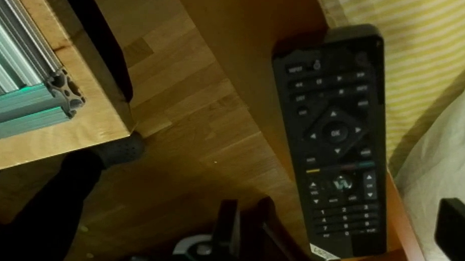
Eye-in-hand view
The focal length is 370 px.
Input: How far does the camera sit from the black remote?
A. 0.609 meters
B. 0.182 meters
C. 0.333 meters
Output: B
Input: Would the black remote make it through a 0.04 meters-wide passage?
A. Yes
B. No
Output: B
